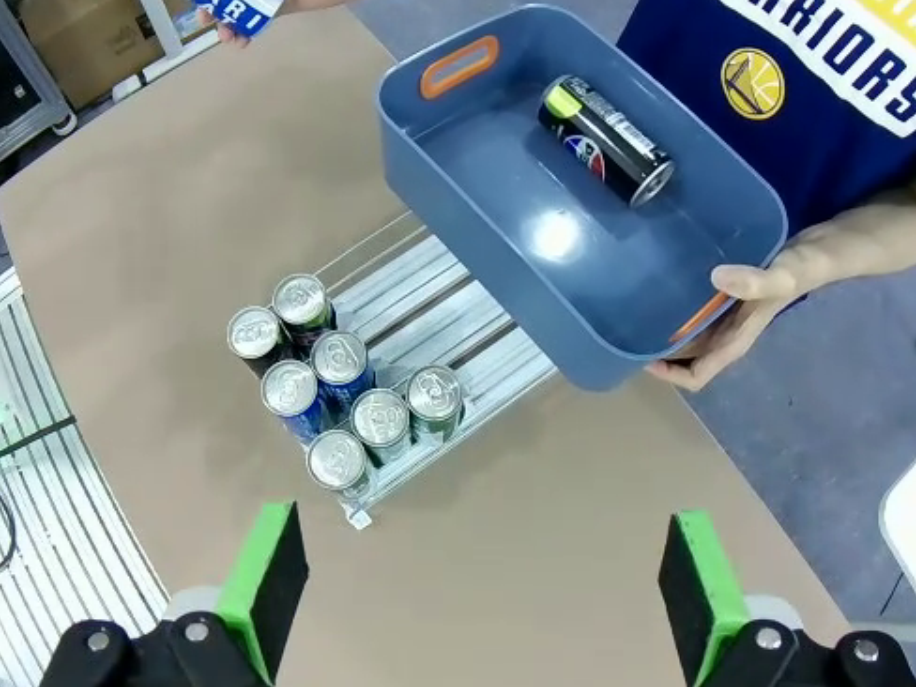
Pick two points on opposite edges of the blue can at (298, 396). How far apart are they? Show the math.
Actual size ≈ 4.6 cm
Opposite edges: (280, 415), (316, 380)
Apparent size = sqrt((316 - 280)^2 + (415 - 380)^2) = 50 px
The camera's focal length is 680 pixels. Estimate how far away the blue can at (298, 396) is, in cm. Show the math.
Distance from the camera = focal length * actual size / apparent size = 680 * 4.6 / 50 = 62.6 cm
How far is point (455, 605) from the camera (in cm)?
66.5
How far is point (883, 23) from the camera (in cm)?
40.7
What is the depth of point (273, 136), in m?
0.84
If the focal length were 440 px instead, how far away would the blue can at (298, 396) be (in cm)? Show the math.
Distance from the camera = focal length * actual size / apparent size = 440 * 4.6 / 50 = 40.5 cm
